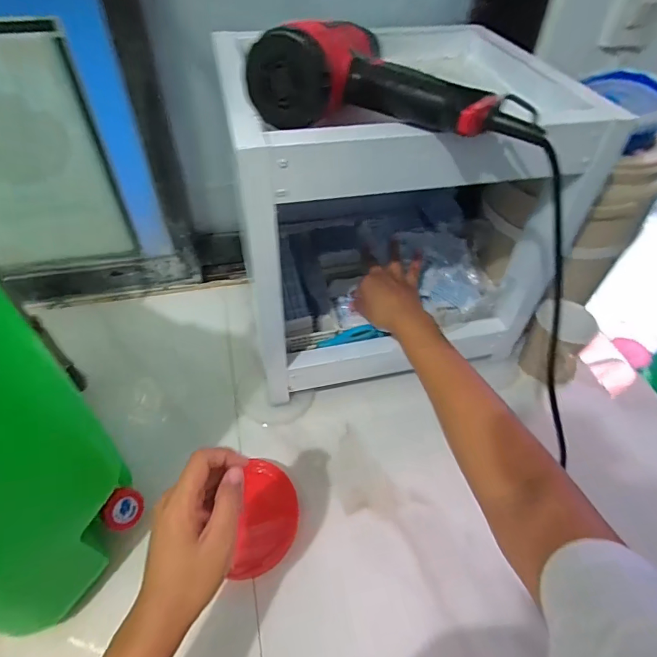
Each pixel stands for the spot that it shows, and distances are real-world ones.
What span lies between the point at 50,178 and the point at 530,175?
59.4 centimetres

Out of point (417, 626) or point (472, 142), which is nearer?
point (472, 142)

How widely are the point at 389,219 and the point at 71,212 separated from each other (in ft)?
1.54

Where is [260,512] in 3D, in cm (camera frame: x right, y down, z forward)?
(-7.6, 20.4, 47.8)

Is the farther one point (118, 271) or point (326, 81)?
point (118, 271)

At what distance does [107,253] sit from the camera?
2.157ft

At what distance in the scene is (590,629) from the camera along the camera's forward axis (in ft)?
0.72

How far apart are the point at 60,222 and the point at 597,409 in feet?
2.61

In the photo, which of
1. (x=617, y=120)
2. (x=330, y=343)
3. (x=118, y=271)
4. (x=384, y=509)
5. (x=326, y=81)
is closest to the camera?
(x=326, y=81)

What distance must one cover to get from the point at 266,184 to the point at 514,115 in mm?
194

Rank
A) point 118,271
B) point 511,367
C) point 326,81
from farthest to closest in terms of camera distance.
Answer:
point 118,271, point 511,367, point 326,81

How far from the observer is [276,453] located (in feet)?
1.77

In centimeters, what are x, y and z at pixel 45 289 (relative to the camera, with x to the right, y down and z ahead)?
(-45.0, -6.2, 68.4)

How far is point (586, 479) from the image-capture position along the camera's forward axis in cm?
59.7

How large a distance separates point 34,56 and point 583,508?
693mm

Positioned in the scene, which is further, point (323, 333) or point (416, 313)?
point (323, 333)

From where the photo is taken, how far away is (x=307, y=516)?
49.4 cm

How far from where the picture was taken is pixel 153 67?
538 mm

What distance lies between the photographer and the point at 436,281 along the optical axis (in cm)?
59.4

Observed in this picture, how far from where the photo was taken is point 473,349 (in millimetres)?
642

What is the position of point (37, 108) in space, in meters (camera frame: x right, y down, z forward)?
(-0.348, -0.263, 0.514)

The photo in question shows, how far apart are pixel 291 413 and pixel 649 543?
0.48m

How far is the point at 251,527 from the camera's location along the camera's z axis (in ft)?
1.55
